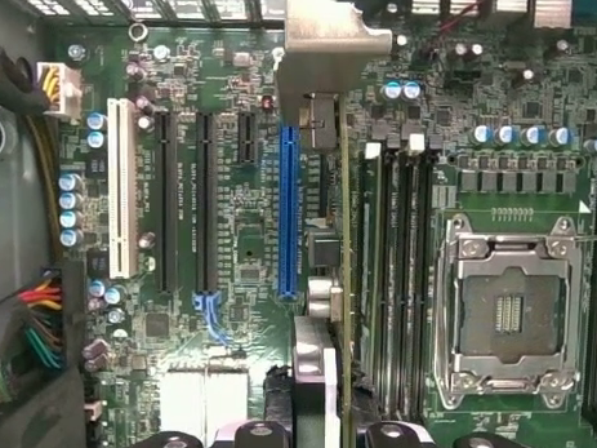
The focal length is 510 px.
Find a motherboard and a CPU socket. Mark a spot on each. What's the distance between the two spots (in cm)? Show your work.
Motherboard: pixel (490, 132), depth: about 25.1 cm
CPU socket: pixel (507, 314), depth: about 26.4 cm
Difference across the image: about 9.3 cm
Depth difference = 26.4 - 25.1 = 1.3 cm
Straight-line distance = sqrt(difference across the image^2 + depth difference^2) = sqrt(9.3^2 + 1.3^2) = 9.4 cm
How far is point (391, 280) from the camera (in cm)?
26.1
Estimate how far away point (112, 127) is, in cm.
24.2
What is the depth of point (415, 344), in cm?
26.4
